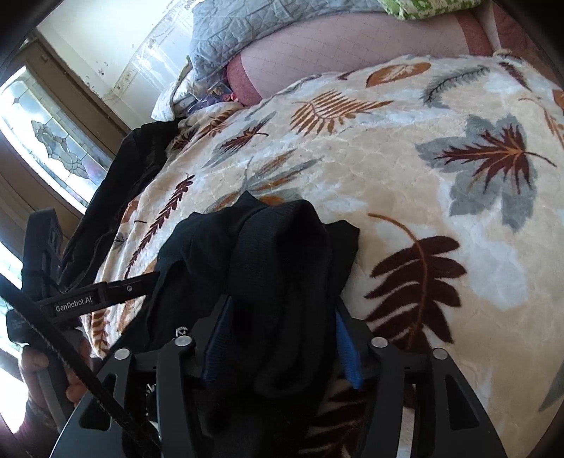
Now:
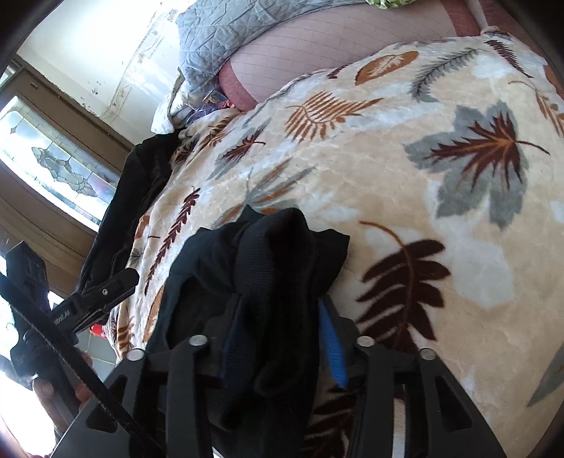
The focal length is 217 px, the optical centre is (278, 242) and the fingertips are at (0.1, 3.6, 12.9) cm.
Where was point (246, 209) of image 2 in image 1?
[245, 197]
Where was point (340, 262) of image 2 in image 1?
[352, 256]
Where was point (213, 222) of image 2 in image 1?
[206, 208]
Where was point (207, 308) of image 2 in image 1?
[196, 296]
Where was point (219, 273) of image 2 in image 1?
[213, 259]
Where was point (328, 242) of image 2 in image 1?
[339, 235]
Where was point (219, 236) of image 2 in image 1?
[215, 220]
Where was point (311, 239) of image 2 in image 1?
[324, 232]
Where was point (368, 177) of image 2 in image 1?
[377, 171]
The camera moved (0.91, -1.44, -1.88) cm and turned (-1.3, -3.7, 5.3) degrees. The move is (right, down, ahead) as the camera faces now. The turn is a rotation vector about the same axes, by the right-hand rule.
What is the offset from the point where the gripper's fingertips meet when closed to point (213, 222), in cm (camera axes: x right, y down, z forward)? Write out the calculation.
Match in image 1: (206, 208)
Lens distortion: small
Corrected for the turn = (206, 208) rotated by (1.3, 3.7, -5.3) degrees = (218, 210)
Shift in y = 210 − 222 = -12 px
Pixels from centre = 210 − 242 = -32 px
Depth = (focal length × move down − pixels from centre × move ahead) ÷ shift = (217 × (-1.44) − (-32) × (-1.88)) ÷ (-12) = (-312.48 − 60.16) ÷ (-12) = -372.64 ÷ (-12) = 31.1 cm
Right of the camera ≈ -9.6 cm
Down from the camera ≈ -3.1 cm
Offset = (right, down, depth) − fingertips = (-9.6, -3.1, 31.1) − (0.1, 3.6, 12.9) = (-9.7, -6.7, 18.2) cm
Between the fingers? no
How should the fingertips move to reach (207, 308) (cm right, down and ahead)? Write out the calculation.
Match in image 1: (196, 296)
Lens distortion: too large to triangulate
Depth ≈ 14.6 cm
Right of the camera ≈ -5.1 cm
Down from the camera ≈ 4.8 cm
Offset = (right, down, depth) − fingertips = (-5.1, 4.8, 14.6) − (0.1, 3.6, 12.9) = (-5.2, 1.2, 1.7) cm
Between the fingers? no
